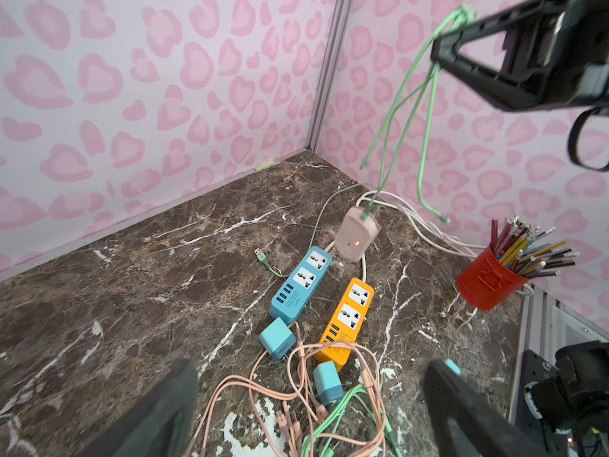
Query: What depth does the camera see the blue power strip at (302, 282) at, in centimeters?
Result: It's 46.9 centimeters away.
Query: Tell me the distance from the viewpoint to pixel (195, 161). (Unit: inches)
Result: About 23.4 inches from the camera.
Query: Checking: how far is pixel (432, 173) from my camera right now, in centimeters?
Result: 70.6 centimeters, roughly.
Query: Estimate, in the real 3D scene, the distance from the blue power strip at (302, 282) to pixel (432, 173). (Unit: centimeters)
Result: About 49.5 centimeters, straight-line.
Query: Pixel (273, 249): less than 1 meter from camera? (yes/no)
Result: Yes.
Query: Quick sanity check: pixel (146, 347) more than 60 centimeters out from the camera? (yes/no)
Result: No.
